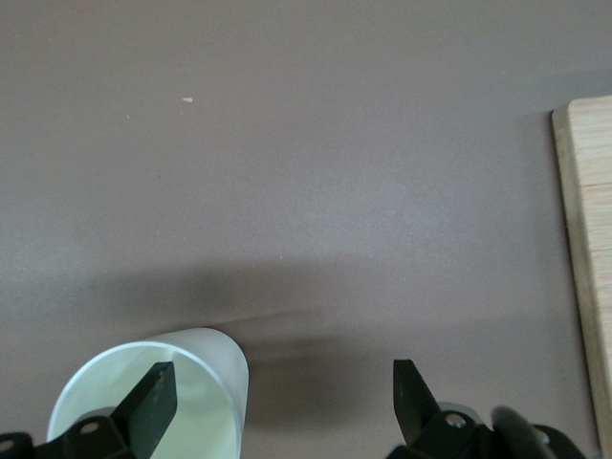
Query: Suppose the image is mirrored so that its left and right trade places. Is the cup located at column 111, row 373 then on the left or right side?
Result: right
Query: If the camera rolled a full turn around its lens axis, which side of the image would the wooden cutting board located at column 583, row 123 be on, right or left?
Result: right
